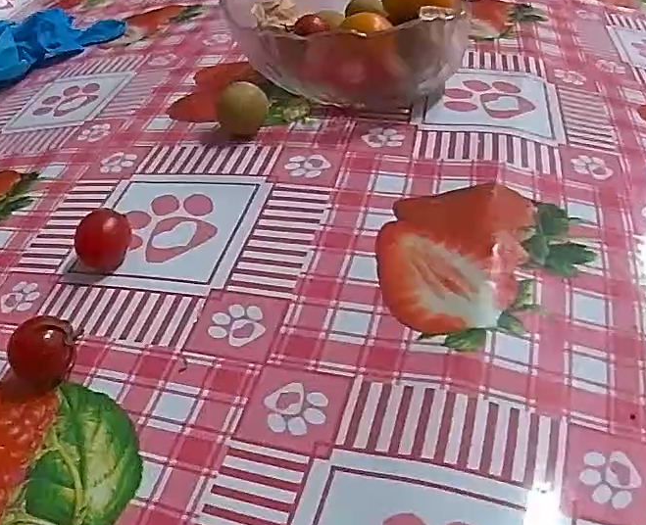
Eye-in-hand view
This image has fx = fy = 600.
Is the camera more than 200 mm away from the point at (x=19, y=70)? yes
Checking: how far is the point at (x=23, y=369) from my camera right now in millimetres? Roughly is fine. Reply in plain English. The point at (x=23, y=369) sits 182 mm from the camera.
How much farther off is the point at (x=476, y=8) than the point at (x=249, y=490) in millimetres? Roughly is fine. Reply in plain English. Seen from the camera, the point at (x=476, y=8) lies further off than the point at (x=249, y=490) by about 240 mm.
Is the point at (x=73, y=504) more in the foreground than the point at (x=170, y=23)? yes
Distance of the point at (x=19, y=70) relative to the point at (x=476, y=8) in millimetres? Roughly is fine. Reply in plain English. Measured point to point, the point at (x=476, y=8) and the point at (x=19, y=70) are 334 mm apart.
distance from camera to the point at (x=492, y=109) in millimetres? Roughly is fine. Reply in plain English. The camera is separated from the point at (x=492, y=109) by 289 mm.
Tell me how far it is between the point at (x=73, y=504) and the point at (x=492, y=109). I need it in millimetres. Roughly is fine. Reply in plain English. The straight-line distance between the point at (x=73, y=504) and the point at (x=492, y=109) is 257 mm.
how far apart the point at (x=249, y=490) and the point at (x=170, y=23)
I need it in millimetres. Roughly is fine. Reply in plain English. The distance from the point at (x=249, y=490) to the point at (x=170, y=23) is 390 mm.
